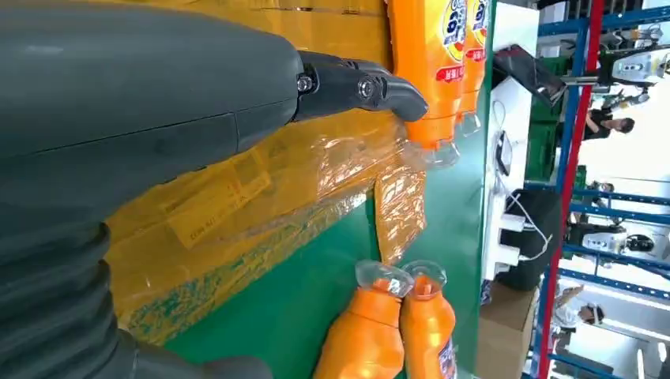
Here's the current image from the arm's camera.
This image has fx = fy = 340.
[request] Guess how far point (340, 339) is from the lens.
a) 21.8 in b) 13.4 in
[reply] b
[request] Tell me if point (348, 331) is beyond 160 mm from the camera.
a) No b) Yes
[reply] b
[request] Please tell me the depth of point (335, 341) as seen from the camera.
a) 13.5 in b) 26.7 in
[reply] a
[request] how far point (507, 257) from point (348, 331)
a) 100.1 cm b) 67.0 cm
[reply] b
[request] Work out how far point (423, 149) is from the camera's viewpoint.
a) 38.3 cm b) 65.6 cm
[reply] a
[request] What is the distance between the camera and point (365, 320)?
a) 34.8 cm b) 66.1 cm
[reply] a
